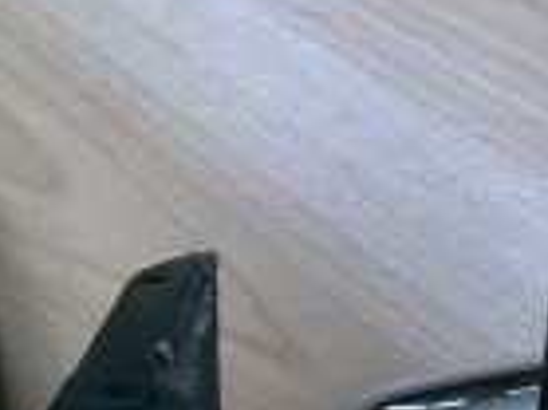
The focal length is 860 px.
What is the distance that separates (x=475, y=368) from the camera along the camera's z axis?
5.38 inches

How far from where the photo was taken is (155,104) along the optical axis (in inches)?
5.99

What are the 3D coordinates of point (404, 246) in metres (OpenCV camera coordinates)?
(0.022, 0.007, 0.144)

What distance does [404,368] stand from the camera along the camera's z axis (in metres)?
0.137

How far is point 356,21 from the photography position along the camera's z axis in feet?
0.517

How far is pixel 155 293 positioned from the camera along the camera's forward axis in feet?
0.304

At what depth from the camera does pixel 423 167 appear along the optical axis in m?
0.148

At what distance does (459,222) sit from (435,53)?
0.105 feet

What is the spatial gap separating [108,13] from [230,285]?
5.4cm

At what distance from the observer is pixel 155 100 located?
0.500ft

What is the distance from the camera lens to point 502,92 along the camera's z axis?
0.153 meters

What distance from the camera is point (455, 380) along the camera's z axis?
12.1 centimetres

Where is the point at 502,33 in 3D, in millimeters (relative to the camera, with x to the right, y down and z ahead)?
(41, -31, 157)

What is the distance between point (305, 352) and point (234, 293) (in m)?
0.015

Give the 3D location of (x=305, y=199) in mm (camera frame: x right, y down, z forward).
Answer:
(6, -1, 146)
